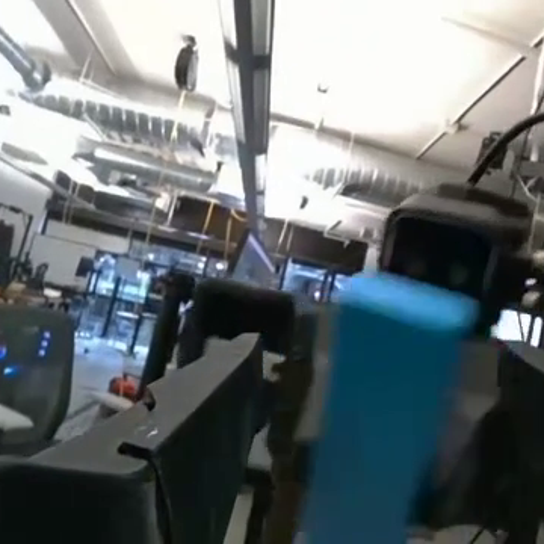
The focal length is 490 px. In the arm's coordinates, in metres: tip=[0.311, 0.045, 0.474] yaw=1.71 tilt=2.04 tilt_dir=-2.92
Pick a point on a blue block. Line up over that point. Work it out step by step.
Blue block: at (402, 322)
Going straight down, the gripper lands at: (367, 495)
Gap right in the image: about -0.001 m
Gap up in the image: about -0.018 m (measured parallel to the ground, though from here the point appears above the landing spot)
Image right, in the arm's axes = (cos(yaw), sin(yaw)) = (cos(1.71), sin(1.71)) = (-0.139, 0.990)
Image up, in the arm's axes = (-sin(yaw), cos(yaw)) = (-0.990, -0.139)
Move = gap right * image right + gap up * image up = -0.001 * (-0.139, 0.990) + (-0.018) * (-0.990, -0.139) = (0.018, 0.002) m
Goal = tip + move = (0.311, 0.045) + (0.018, 0.002) = (0.329, 0.047) m
Length of the move = sqrt(0.018^2 + 0.002^2) = 0.018 m
Lined up before the move (within 0.02 m)? 0.018 < 0.02, so yes
